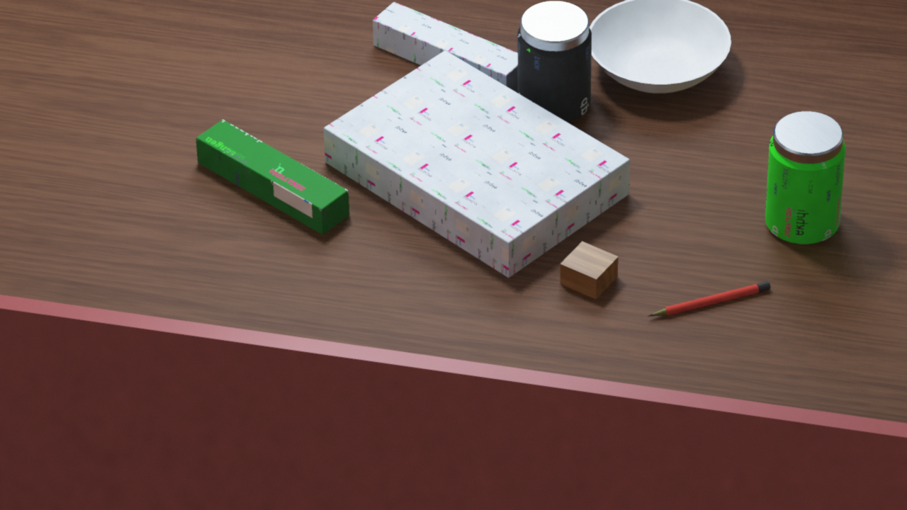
Query: Guess how far the box at pixel (273,176) is from the lens. [m] No need to be exact. Leave out the unit.
Result: 3.8
Query: please estimate depth for the spot at (421,365)
[m] No need to be exact. Leave out the unit.
Result: 3.5
Query: distance camera the bowl at pixel (659,44)
[m] No need to be exact. Leave out the unit.
Result: 4.1
Query: Quick one: depth of the jar at pixel (555,59)? [m] No need to be exact. Leave out the unit.
Result: 3.9
Query: please estimate depth for the block at pixel (589,270)
[m] No need to be exact. Leave out the unit.
Result: 3.7
Query: What's the length of the vector from the block at pixel (589,270) to the jar at pixel (555,59)? [m] No need to be exact. Leave out the unit.
Result: 0.3
Query: What's the distance to the spot at (558,142) from the camera position? [m] No need to be exact. Leave out the unit.
Result: 3.9
